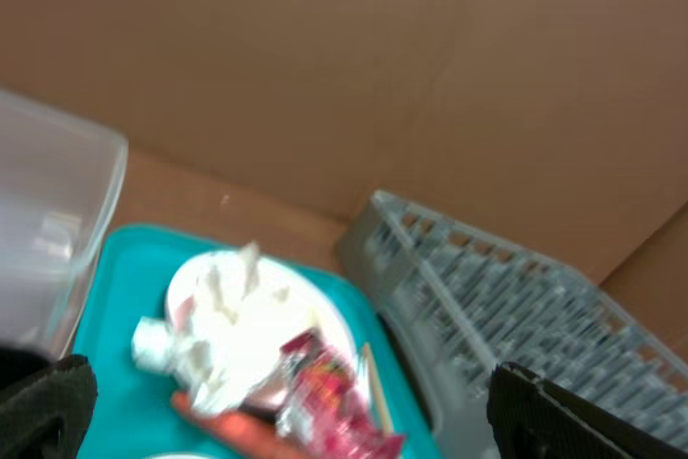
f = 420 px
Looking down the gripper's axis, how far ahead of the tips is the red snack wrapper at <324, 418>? 12.9 centimeters
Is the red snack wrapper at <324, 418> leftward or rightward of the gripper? right
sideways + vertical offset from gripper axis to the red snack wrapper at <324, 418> right 2.3 centimeters; down 17.1 centimeters
